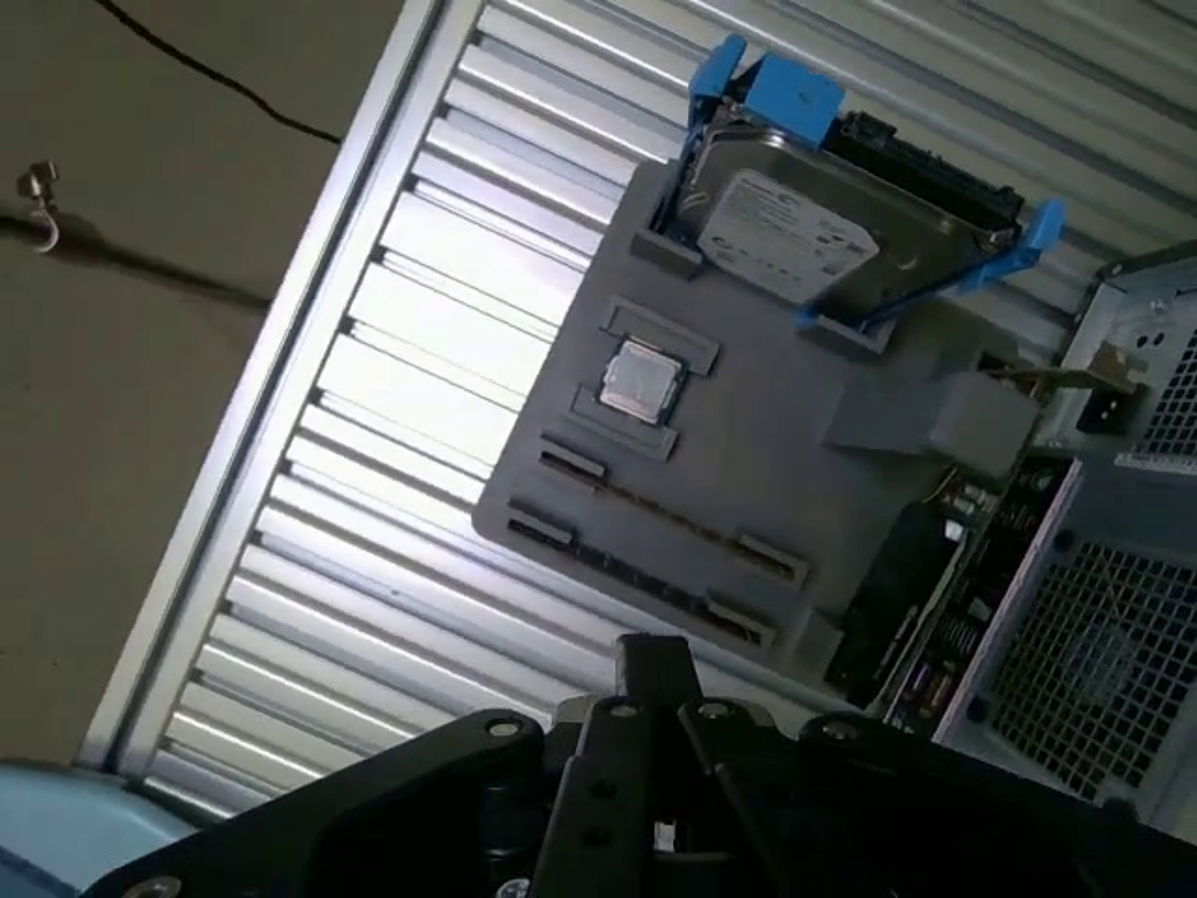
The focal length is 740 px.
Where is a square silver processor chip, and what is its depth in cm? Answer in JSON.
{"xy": [642, 378], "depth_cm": 35.8}
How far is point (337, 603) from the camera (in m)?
0.381
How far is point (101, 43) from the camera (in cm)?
112.3
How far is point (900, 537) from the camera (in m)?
0.336
